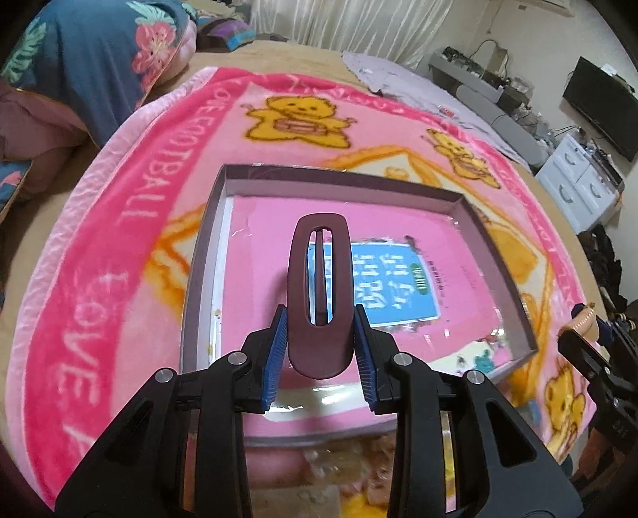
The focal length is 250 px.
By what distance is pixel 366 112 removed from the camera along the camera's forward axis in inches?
18.26

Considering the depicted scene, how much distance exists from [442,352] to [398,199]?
18.0 cm

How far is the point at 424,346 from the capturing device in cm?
18.5

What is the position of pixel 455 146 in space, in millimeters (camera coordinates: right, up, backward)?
(341, 266, -500)

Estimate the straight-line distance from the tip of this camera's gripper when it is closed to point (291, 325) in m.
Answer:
0.020

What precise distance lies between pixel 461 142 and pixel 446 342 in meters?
0.587

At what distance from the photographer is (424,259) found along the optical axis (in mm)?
243

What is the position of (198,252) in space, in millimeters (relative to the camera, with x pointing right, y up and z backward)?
(-83, 1, -157)

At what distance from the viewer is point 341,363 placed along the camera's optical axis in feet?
0.335

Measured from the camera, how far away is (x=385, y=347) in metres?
0.085

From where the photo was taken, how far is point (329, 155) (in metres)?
0.321

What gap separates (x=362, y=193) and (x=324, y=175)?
4.9 cm

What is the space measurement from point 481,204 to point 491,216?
0.029m

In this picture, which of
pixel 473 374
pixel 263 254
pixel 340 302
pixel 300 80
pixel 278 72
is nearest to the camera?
pixel 473 374

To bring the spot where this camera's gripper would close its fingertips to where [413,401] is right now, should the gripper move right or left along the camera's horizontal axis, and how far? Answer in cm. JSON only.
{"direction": "right", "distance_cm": 2.7}

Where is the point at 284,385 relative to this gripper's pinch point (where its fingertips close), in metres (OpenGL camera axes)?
(-0.022, -0.054, -0.017)

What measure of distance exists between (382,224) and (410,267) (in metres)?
0.059

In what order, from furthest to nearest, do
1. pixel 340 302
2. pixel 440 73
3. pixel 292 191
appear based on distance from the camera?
pixel 440 73 → pixel 292 191 → pixel 340 302

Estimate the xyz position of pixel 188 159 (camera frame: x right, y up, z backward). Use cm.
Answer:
(-16.2, 11.8, -26.2)

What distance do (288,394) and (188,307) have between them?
8.6cm

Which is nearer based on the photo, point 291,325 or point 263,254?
point 291,325

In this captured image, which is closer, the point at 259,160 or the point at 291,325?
the point at 291,325

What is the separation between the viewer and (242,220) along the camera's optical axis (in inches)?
8.88

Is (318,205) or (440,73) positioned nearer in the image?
(318,205)

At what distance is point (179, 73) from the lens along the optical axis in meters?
0.501

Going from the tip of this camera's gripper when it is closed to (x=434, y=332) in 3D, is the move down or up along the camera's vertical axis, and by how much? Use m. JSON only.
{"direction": "down", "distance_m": 0.035}

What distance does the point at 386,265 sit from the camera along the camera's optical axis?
22.4cm
